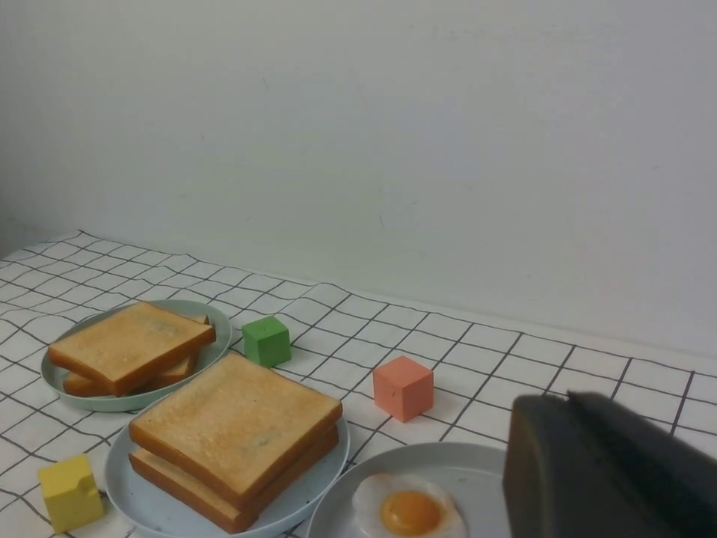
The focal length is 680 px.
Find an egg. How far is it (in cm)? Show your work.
Position in the image: (404, 507)
Endpoints: (353, 506), (454, 506)
Size in pixels = 454 - 353 = 101 px
True size ≈ 6.8 cm
Depth = focal length · true size / size in pixels = 680 · 6.8 / 101 = 45.8 cm
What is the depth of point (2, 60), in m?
0.99
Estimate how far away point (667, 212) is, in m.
0.57
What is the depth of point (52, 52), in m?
0.93
